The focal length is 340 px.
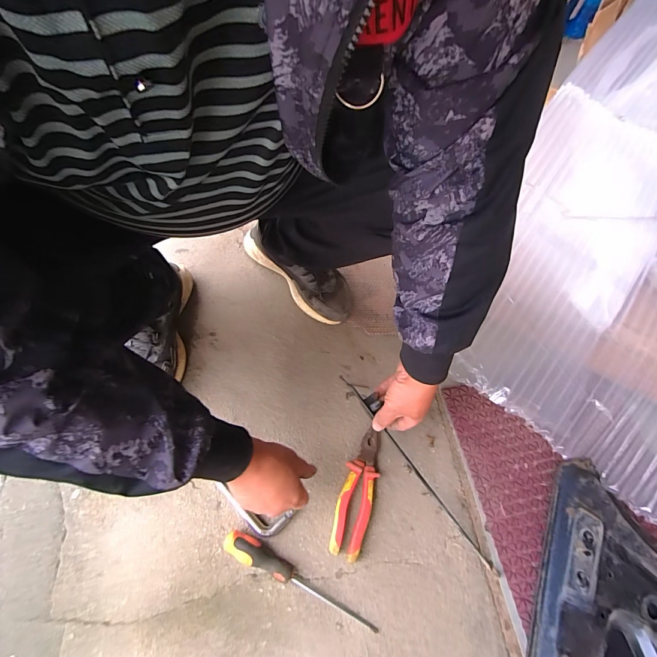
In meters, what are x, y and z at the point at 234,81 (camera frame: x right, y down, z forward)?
(-0.060, -0.157, 0.218)

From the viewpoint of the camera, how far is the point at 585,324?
604 millimetres

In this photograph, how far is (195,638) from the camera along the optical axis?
0.474m

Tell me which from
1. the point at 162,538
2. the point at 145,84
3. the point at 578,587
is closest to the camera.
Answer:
the point at 145,84

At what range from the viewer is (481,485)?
0.610m

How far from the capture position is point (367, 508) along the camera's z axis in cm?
55.8

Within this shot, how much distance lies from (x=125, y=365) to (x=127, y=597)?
42.9 cm

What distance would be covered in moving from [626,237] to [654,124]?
1.808 ft

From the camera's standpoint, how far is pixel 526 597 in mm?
533

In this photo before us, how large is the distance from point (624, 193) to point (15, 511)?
1.373 metres

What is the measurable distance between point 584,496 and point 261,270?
706 millimetres

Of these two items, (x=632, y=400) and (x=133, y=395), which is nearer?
(x=133, y=395)

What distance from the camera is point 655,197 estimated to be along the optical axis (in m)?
0.785

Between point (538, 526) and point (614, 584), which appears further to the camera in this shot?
point (538, 526)

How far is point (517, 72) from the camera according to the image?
0.710ft

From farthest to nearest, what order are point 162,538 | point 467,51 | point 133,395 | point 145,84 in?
1. point 162,538
2. point 133,395
3. point 467,51
4. point 145,84

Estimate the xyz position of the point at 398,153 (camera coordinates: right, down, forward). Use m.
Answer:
(0.059, -0.148, 0.288)

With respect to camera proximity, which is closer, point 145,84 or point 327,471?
point 145,84

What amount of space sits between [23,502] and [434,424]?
0.721 meters

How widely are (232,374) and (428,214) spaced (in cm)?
47.7

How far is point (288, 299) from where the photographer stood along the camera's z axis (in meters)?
0.752

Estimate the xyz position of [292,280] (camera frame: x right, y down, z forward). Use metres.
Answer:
(-0.076, -0.101, 0.726)

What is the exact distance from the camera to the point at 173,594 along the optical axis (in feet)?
1.630
